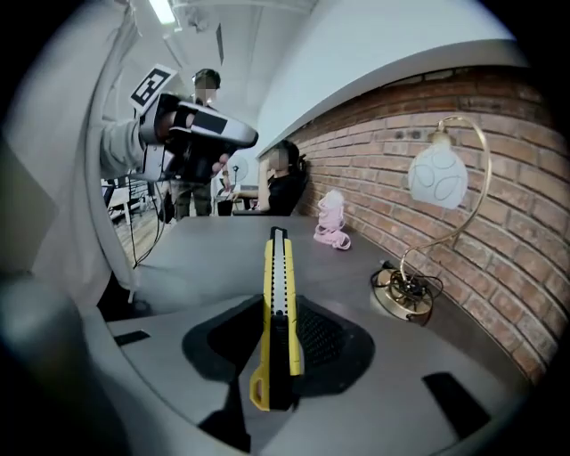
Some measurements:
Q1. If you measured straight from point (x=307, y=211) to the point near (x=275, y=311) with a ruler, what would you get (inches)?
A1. About 40.8 in.

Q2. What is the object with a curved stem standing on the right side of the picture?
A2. A table lamp

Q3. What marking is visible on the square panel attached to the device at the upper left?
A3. The panel bears a black-and-white, blocky square marker pattern.

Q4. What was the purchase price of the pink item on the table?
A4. The price of the pink item cannot be determined from the photo.

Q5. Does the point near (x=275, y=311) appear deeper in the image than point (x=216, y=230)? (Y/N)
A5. N.

